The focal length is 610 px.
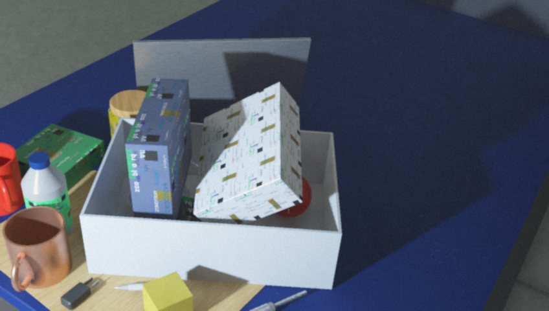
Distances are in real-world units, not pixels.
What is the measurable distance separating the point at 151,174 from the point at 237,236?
0.507ft

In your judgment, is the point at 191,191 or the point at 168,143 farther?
the point at 191,191

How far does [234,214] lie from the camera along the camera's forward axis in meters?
0.909

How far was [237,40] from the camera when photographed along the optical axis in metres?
1.169

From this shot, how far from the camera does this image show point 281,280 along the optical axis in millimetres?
956

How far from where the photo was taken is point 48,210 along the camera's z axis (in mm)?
942

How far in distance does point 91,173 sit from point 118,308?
331mm

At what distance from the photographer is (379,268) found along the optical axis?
1.010 meters

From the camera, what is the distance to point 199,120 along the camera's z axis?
1.311 metres

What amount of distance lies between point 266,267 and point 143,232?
19.3 centimetres

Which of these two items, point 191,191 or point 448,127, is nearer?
point 191,191

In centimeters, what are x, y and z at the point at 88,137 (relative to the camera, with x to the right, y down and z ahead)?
(-35.4, -3.4, 117.0)

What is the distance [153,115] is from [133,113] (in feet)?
0.718

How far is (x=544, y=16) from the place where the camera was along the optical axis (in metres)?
1.764

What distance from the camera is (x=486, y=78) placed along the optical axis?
1.567m

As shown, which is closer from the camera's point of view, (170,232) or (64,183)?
(170,232)

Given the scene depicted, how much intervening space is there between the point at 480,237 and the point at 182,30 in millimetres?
972

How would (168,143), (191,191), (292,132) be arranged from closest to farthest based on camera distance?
1. (168,143)
2. (292,132)
3. (191,191)

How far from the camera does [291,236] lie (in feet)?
2.950

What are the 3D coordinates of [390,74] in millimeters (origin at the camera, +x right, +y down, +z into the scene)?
(292, -203, 1546)

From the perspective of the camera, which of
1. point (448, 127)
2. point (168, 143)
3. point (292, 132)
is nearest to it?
point (168, 143)

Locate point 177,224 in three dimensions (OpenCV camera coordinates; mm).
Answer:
(-140, 100, 891)

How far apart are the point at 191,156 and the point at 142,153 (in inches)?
11.13
